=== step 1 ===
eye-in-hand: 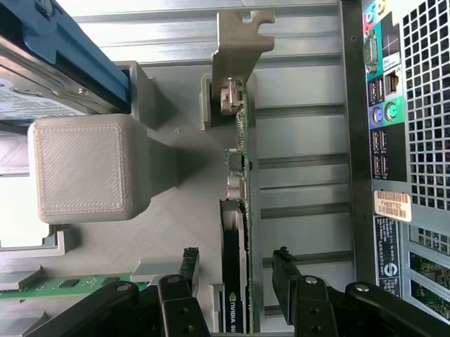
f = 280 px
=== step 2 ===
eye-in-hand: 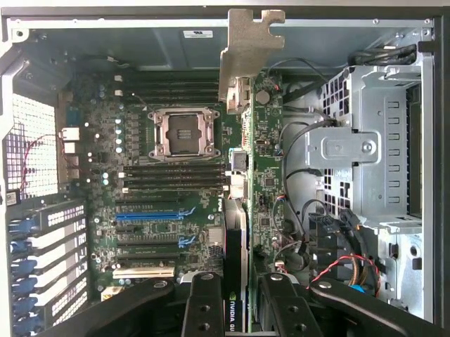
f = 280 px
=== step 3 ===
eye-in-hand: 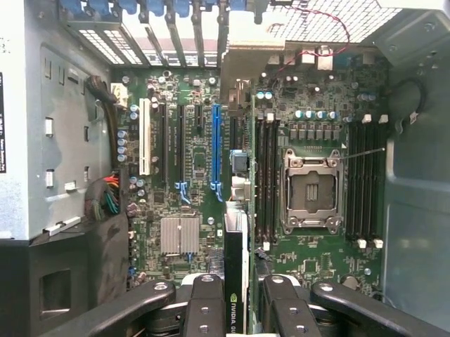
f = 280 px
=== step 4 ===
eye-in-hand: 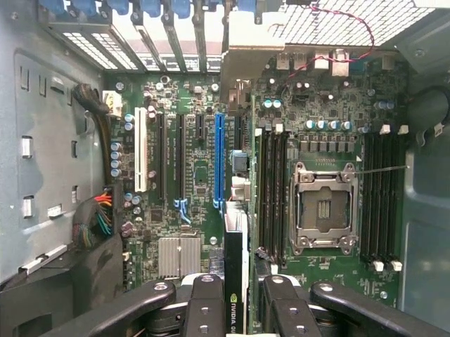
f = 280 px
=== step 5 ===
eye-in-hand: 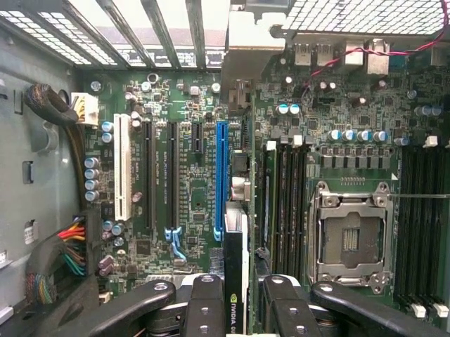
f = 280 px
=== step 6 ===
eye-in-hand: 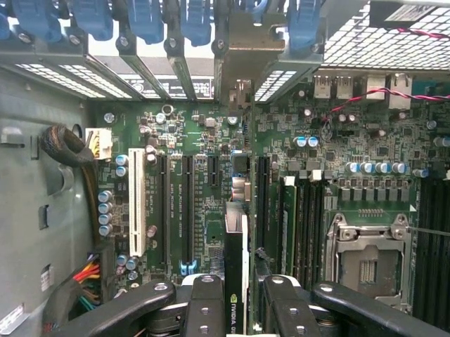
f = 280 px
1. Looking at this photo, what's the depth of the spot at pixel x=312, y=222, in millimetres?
234 mm
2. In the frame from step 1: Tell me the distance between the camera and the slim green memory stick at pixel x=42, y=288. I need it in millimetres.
191 mm
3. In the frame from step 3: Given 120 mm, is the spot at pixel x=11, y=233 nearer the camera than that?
No
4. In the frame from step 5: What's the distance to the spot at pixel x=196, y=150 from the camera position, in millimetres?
229 mm
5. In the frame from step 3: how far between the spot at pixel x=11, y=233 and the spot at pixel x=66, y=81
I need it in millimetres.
125 mm
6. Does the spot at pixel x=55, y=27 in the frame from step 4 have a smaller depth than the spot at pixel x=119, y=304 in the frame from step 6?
No
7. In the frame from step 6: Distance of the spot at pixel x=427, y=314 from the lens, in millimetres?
245 mm
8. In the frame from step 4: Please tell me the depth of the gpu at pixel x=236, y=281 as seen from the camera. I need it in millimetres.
120 mm
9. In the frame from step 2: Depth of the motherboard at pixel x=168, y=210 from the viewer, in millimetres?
400 mm
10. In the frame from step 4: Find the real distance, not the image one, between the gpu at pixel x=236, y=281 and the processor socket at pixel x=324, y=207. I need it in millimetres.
212 mm
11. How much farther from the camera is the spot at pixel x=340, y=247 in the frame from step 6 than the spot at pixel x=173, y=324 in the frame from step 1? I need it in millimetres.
159 mm
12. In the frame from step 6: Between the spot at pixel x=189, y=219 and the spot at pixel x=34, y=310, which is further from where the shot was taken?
The spot at pixel x=189, y=219
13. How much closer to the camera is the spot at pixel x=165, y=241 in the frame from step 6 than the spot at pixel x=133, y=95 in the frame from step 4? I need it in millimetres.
64 mm
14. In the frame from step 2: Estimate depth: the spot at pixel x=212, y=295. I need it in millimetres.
90 mm
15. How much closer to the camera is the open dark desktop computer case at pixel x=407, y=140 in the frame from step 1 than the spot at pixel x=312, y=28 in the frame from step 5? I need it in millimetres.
29 mm
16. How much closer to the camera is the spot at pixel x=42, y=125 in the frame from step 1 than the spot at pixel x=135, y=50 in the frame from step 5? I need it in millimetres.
118 mm
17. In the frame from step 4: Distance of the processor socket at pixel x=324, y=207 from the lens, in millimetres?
304 mm
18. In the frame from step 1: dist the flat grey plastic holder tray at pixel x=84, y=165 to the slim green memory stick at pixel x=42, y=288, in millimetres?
172 mm
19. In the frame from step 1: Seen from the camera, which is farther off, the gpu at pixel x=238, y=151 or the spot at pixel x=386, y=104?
The spot at pixel x=386, y=104
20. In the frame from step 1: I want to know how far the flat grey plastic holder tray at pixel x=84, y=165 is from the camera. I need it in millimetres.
71 mm
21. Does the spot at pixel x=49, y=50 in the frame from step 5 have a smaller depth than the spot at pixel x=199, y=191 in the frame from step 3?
Yes
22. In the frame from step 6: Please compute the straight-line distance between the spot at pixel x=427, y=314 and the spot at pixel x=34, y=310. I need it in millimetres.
308 mm
